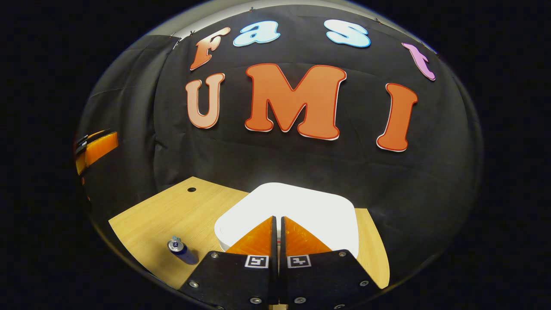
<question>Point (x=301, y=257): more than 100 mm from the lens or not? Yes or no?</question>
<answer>No.</answer>
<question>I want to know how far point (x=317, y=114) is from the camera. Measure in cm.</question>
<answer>Roughly 41.4 cm from the viewpoint.</answer>
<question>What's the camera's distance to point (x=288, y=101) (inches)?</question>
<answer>Somewhere near 16.7 in.</answer>
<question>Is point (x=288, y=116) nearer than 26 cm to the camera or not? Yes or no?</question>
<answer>No.</answer>
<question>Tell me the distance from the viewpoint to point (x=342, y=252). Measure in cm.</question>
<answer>That's 6.7 cm.</answer>
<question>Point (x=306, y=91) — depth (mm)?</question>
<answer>Looks like 384 mm.</answer>
